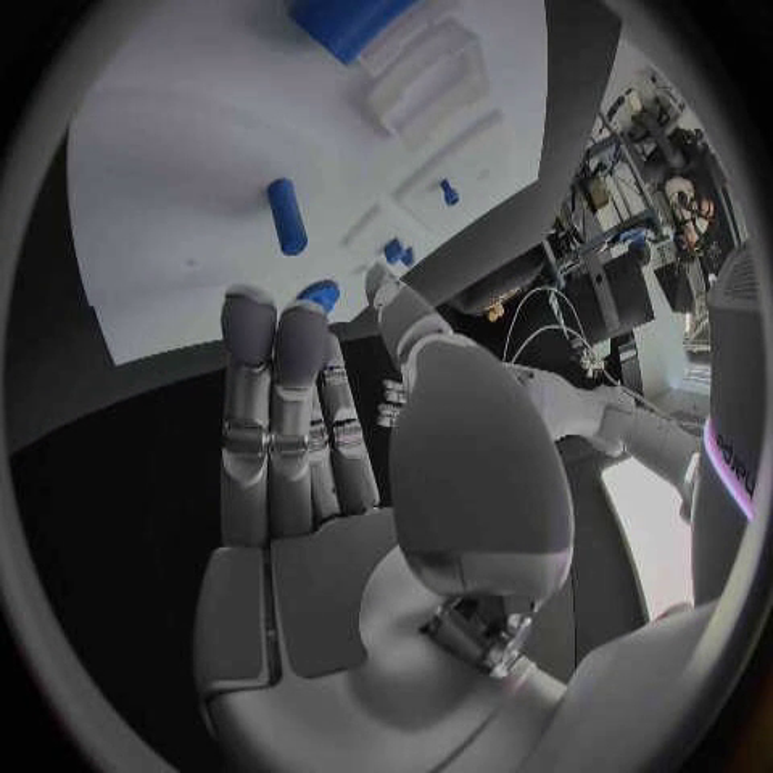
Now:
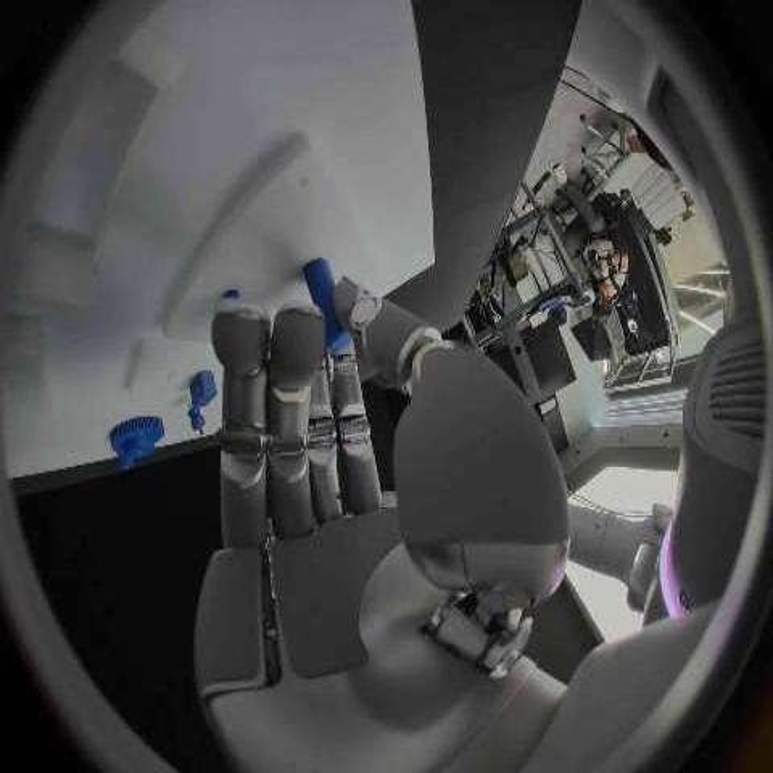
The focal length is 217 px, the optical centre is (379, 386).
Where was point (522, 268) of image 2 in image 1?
[602, 195]
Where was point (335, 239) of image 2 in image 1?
[494, 160]
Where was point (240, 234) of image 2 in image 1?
[462, 150]
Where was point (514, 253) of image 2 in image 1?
[594, 179]
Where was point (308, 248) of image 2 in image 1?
[482, 164]
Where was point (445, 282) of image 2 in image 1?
[540, 197]
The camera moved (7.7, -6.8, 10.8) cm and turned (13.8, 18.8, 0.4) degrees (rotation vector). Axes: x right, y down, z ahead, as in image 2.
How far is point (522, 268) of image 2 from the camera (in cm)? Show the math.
In image 1: (602, 195)
Lens distortion: too large to triangulate
Depth ≈ 99.3 cm
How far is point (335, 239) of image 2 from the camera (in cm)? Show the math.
In image 1: (494, 160)
Lens distortion: too large to triangulate
Depth ≈ 11.3 cm
